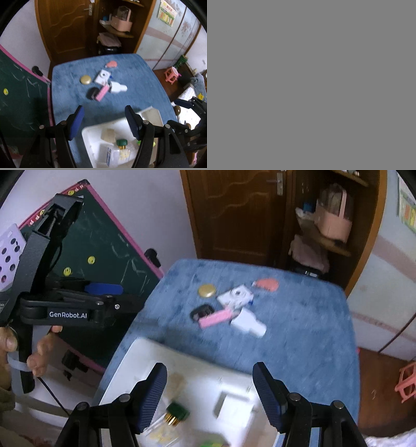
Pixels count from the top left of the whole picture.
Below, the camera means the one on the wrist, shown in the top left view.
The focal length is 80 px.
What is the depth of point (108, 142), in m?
0.262
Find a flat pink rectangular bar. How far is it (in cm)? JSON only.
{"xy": [102, 93], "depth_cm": 35.3}
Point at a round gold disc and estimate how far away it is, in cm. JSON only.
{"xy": [85, 79], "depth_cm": 38.3}
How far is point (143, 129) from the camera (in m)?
0.066
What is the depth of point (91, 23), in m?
0.902
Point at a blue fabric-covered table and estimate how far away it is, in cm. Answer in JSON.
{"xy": [72, 80], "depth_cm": 39.0}
